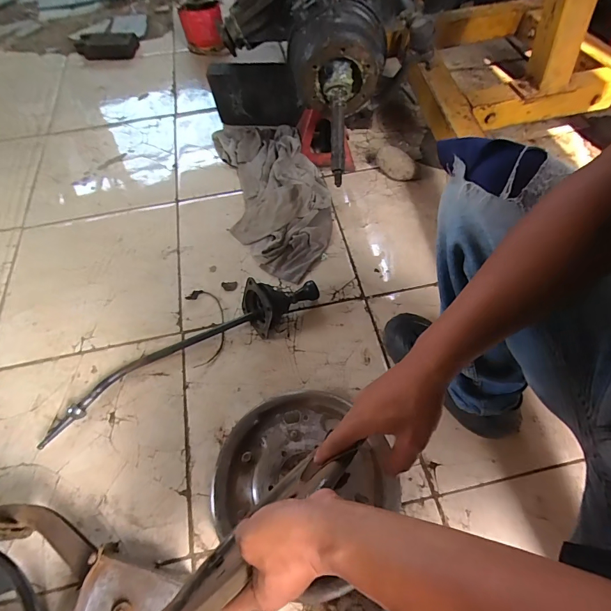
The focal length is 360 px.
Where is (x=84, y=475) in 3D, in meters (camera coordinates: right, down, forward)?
(-0.382, 0.295, 0.627)

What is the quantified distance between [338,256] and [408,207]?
23.4cm

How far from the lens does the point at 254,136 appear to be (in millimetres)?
1006

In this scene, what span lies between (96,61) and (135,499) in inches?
52.76

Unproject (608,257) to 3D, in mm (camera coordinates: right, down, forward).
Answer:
(245, -38, 292)

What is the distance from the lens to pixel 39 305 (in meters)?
0.784

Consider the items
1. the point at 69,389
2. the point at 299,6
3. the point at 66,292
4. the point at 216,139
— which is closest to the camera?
the point at 299,6

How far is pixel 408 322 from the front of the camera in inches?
27.85

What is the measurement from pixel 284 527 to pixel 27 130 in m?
1.271

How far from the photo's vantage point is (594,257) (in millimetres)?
289

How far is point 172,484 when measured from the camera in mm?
617

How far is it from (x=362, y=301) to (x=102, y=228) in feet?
2.171

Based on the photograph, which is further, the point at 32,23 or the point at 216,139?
the point at 32,23

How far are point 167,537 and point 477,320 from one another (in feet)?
1.905

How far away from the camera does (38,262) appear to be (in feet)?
2.775

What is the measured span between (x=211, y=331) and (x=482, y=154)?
578 millimetres

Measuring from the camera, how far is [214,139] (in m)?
1.012

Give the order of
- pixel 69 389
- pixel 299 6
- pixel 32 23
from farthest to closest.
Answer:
pixel 32 23 → pixel 69 389 → pixel 299 6

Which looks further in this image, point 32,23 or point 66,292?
point 32,23

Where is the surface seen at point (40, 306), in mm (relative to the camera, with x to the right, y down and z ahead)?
(-571, 2, 781)

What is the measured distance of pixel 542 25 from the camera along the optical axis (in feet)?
2.384

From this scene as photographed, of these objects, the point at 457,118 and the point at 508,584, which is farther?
the point at 457,118

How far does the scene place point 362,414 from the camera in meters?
0.338
